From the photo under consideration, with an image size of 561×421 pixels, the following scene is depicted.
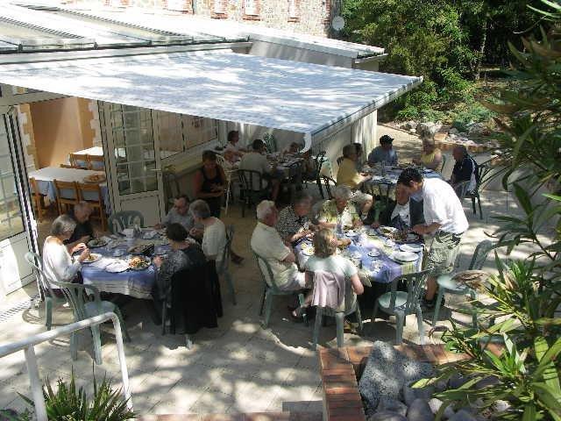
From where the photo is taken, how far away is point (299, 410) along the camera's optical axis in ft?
15.2

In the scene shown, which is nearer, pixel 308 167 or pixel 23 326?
pixel 23 326

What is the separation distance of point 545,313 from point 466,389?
519mm

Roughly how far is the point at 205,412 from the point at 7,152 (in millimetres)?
3857

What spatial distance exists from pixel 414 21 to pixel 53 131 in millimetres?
12585

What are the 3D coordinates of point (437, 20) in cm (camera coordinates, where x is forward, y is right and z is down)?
(1847, 541, -652)

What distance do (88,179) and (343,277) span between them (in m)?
5.75

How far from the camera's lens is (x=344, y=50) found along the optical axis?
10.8 metres

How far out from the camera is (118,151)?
8.34 metres

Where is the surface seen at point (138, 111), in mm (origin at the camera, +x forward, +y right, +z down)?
(8430, -2235, -1547)

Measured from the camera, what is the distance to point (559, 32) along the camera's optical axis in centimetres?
233

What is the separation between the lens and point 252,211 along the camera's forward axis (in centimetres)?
997

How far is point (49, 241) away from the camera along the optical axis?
5.50 metres

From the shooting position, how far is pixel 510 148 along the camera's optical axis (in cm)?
251

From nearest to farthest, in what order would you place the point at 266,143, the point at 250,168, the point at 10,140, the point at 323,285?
the point at 323,285, the point at 10,140, the point at 250,168, the point at 266,143

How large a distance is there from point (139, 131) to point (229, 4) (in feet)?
41.3

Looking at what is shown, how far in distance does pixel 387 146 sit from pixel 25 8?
6686 mm

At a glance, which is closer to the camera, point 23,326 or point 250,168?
point 23,326

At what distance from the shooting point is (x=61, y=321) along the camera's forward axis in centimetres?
622

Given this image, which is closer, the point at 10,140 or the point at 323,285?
the point at 323,285

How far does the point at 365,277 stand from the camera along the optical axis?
549 centimetres

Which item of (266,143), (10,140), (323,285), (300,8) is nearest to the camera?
(323,285)

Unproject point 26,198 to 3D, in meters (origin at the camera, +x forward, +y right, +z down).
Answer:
(6.36, -3.01, -0.14)
